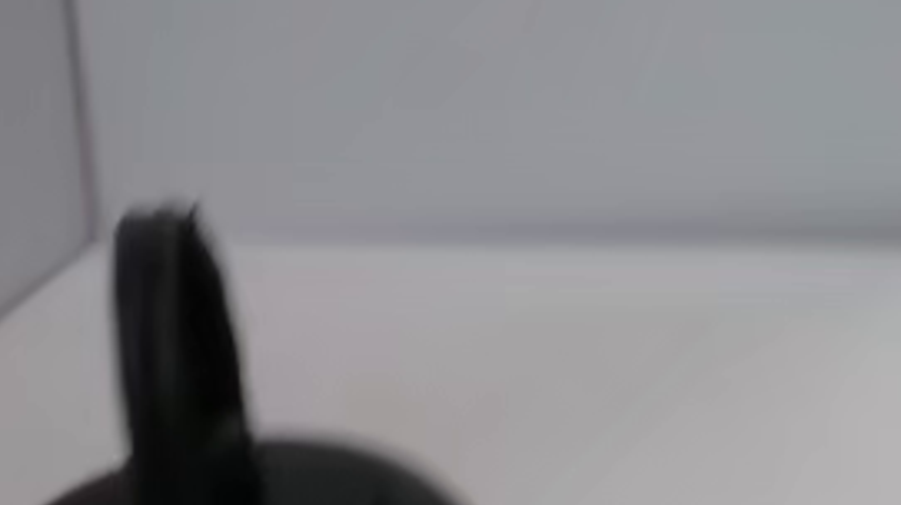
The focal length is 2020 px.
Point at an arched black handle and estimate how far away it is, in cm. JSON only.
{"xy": [181, 387], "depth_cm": 42.6}
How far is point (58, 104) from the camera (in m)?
0.873
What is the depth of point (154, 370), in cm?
42.6
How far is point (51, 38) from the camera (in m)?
0.865
